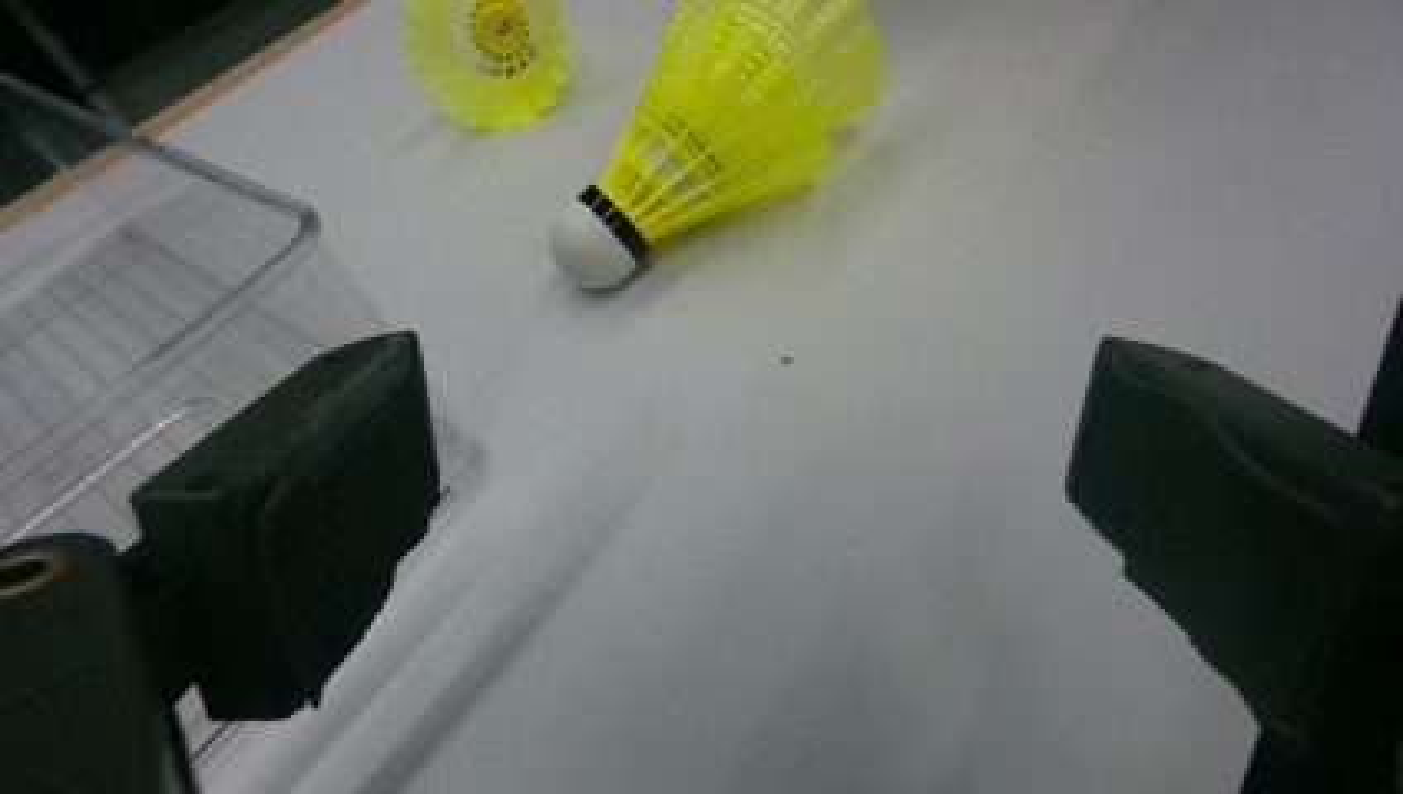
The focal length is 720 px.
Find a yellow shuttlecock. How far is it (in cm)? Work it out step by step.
Location: (484, 44)
Edge pixels: (411, 64), (567, 64)
Apparent size = 567 − 411 = 156 px
Actual size ≈ 6.1 cm
Depth = focal length × actual size / apparent size = 720 × 6.1 / 156 = 28.2 cm
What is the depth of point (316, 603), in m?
0.069
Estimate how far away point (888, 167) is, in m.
0.230
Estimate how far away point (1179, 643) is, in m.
0.128
